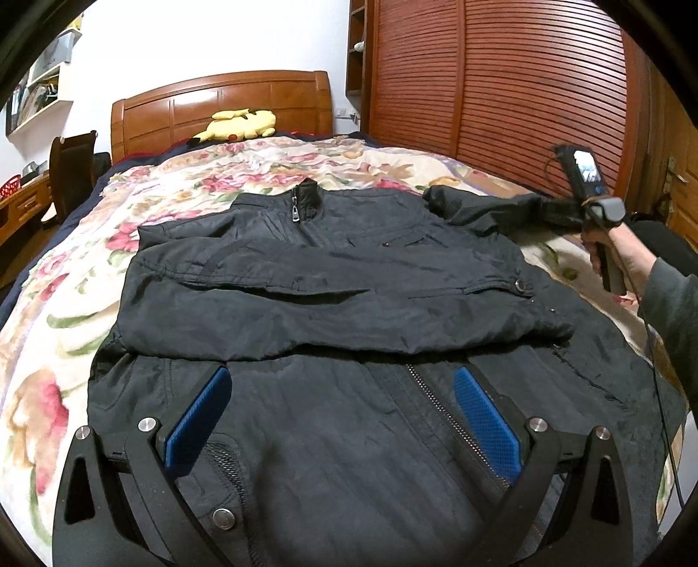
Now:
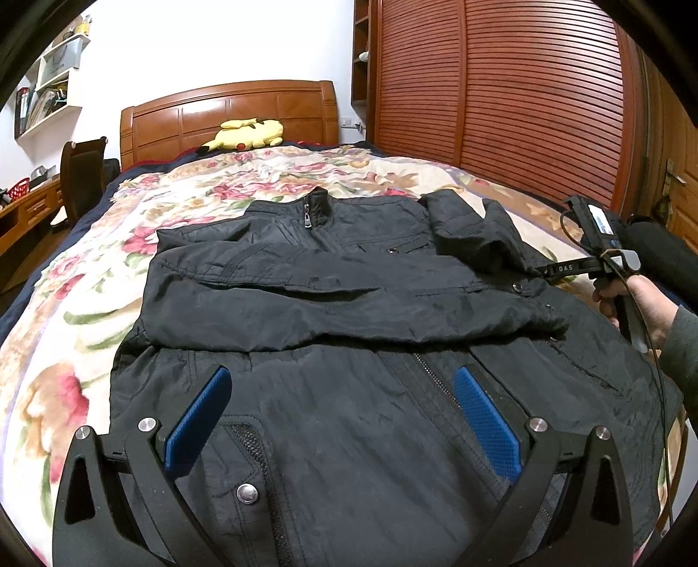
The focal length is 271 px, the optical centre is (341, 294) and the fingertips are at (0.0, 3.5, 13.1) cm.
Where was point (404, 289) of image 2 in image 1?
[397, 290]
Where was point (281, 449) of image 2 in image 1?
[257, 471]
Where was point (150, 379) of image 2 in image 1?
[125, 389]
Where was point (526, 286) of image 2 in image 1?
[529, 285]
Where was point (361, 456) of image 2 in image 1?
[344, 482]
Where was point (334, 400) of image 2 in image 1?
[315, 417]
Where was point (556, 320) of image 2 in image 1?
[561, 326]
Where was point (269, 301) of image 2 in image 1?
[249, 303]
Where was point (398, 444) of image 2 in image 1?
[386, 471]
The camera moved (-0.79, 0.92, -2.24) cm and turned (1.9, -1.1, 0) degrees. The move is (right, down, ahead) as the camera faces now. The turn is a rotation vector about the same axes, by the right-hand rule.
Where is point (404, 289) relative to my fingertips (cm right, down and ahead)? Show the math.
In image 1: (397, 290)
Lens distortion: small
Without the rotation = (397, 290) rotated by (-1.9, 1.1, 0) degrees = (402, 299)
Disparity in y = 299 - 289 = 10 px
Pixels from centre = 299 - 294 = 5 px
Depth = (focal length · move down - pixels from centre · move ahead) / disparity = (271 · 0.92 - 5 · (-2.24)) / 10 = (249.32 - (-11.2)) / 10 = 260.52 / 10 = 26.1 cm
Right of the camera ≈ 6.2 cm
Down from the camera ≈ -0.5 cm
Offset = (right, down, depth) - fingertips = (6.2, -0.5, 26.1) - (0.0, 3.5, 13.1) = (6.2, -4.0, 13.0) cm
Would closing now pinch that exact spot? no
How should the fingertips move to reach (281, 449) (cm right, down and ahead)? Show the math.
In image 1: (257, 471)
Lens distortion: too large to triangulate
Estimated depth ≈ 14.1 cm
Right of the camera ≈ -3.6 cm
Down from the camera ≈ 9.3 cm
Offset = (right, down, depth) - fingertips = (-3.6, 9.3, 14.1) - (0.0, 3.5, 13.1) = (-3.6, 5.8, 1.0) cm
Would closing now pinch that exact spot? no
